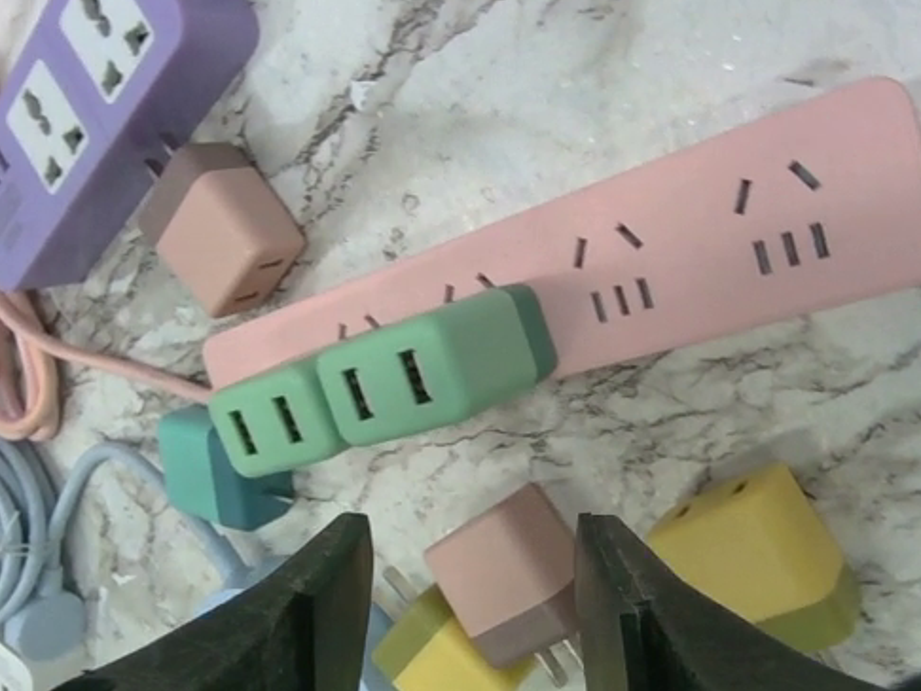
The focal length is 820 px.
Q1. Which side of the photo, bottom or top, should a crop start from so that the yellow plug at pixel (433, 663) disappears before the pink power strip?
A1. bottom

Q2. If a visual-servo error is the yellow plug at pixel (433, 663)'s pixel position minus the pink power strip's, does the x part of that error point right or left?
A2. left

Q3. Scanning the photo from top to bottom, which of the pink power strip or the teal plug at pixel (421, 373) would you reach last?
A3. the teal plug

Q4. Which border of the frame, left or right, lies furthest from the pink power strip?
A4. left

Q5. Were both items moved onto the same ray from the camera without changing their distances, which would be the occluder, the yellow plug at pixel (433, 663) or the pink power strip?
A5. the pink power strip

